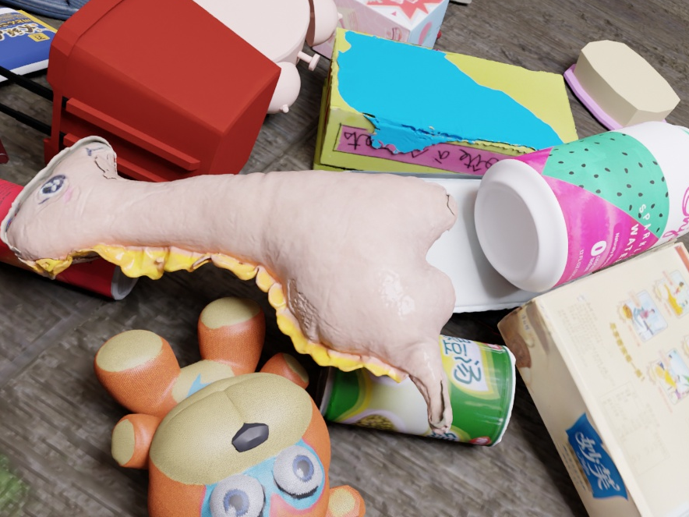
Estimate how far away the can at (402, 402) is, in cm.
46.6
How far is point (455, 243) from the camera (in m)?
0.480
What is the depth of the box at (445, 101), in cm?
63.9
